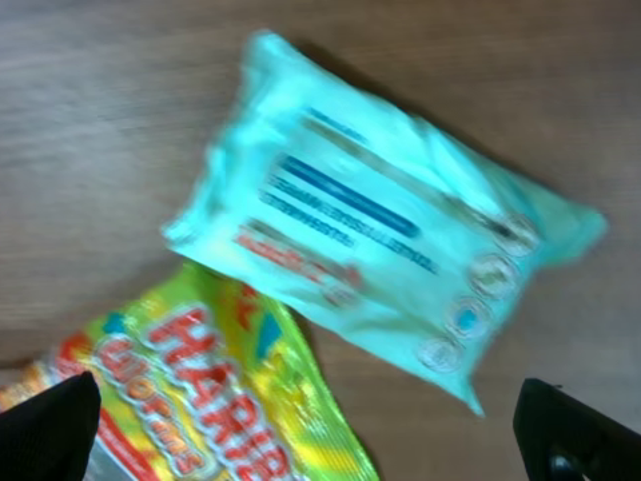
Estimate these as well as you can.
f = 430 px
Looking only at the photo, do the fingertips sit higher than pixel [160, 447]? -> Yes.
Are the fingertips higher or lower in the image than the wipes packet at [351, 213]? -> Lower.
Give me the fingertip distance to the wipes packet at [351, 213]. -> Approx. 67 mm.
